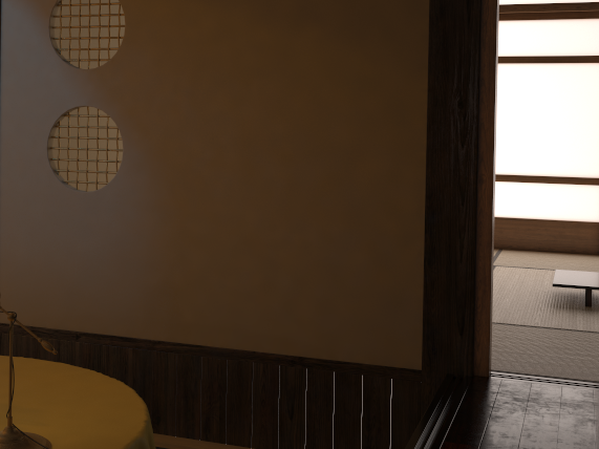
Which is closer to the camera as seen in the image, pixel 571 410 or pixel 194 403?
pixel 571 410

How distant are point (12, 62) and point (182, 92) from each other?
0.95m

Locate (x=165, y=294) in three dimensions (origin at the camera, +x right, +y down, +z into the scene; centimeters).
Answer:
(-63, 33, 440)

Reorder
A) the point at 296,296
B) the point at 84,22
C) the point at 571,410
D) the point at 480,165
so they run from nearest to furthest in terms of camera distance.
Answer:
the point at 571,410, the point at 480,165, the point at 296,296, the point at 84,22

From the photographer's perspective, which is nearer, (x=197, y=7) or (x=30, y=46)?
(x=197, y=7)

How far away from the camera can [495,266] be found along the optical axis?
7.09m

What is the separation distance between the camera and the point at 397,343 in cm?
410

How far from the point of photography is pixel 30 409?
2.52 meters

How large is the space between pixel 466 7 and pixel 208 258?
1.60m

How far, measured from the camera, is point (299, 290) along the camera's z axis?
421 centimetres

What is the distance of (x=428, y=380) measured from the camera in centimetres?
407

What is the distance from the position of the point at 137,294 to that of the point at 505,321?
78.4 inches

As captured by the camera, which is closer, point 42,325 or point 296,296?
point 296,296

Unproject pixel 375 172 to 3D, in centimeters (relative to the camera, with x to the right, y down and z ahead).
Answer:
(32, -23, 405)

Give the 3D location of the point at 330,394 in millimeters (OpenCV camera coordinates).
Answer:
(134, 743, 4203)

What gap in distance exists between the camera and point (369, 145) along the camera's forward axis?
4048 millimetres

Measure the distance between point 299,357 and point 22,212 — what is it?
156 centimetres

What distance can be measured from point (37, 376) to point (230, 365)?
157 cm

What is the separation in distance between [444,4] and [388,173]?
751mm

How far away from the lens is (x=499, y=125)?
12.0 metres

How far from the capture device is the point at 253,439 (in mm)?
4329

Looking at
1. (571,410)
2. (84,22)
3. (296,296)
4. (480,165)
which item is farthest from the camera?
(84,22)

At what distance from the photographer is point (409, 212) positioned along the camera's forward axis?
403 cm
